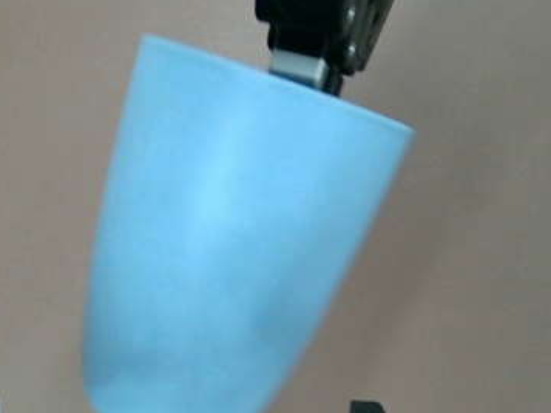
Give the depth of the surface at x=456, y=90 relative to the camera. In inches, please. approximately 25.0 in
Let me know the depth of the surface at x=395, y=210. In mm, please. approximately 607 mm
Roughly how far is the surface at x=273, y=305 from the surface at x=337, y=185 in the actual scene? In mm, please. approximately 47 mm
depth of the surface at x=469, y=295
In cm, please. approximately 60.2 cm
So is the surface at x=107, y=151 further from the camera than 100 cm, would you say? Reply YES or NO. NO
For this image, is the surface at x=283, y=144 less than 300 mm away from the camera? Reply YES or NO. YES
